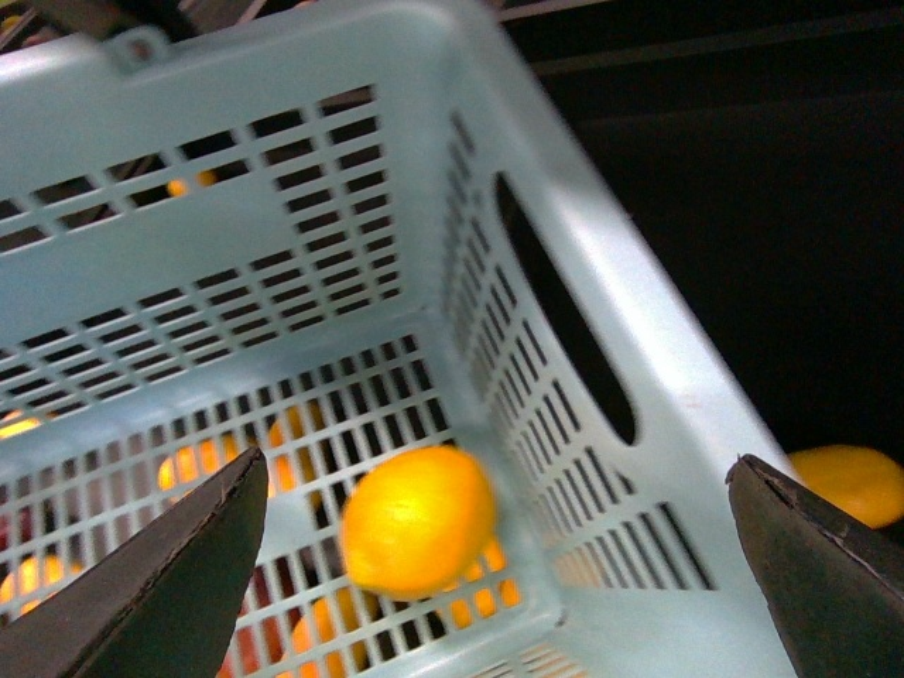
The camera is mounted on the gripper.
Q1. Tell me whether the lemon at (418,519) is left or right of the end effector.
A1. Left

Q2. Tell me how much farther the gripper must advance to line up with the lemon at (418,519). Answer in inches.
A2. 4.3 in

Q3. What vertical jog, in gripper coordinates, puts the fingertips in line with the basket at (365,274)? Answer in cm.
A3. 5.3 cm down

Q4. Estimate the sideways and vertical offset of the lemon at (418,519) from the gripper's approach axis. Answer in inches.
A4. 0.9 in to the left / 5.1 in down

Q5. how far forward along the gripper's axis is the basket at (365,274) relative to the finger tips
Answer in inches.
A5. 8.5 in

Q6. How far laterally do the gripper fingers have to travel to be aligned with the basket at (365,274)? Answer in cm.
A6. 5.7 cm to the left

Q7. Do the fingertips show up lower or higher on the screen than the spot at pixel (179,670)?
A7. Higher

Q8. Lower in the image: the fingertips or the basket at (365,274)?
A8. The fingertips

